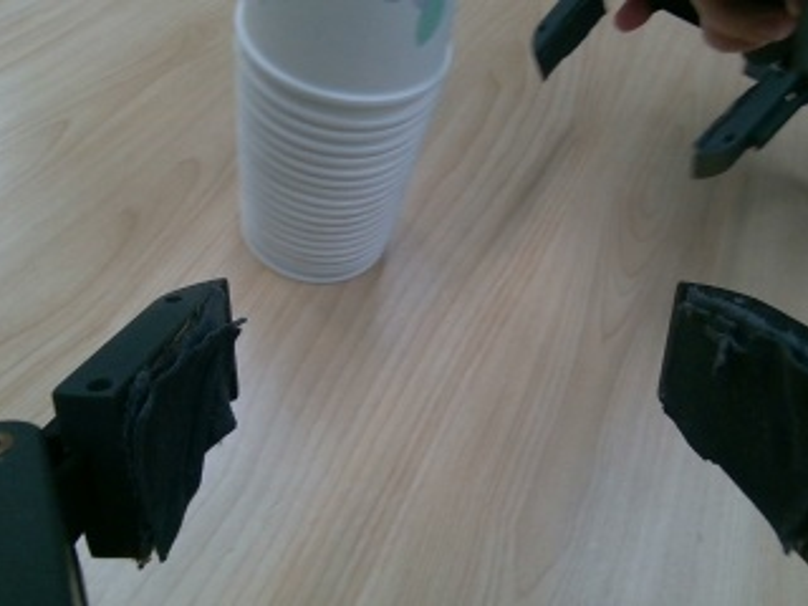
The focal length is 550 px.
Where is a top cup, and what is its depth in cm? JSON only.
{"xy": [352, 46], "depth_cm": 15.6}
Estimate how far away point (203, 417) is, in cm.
8.2
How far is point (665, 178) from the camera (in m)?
0.345
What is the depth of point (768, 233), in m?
0.339
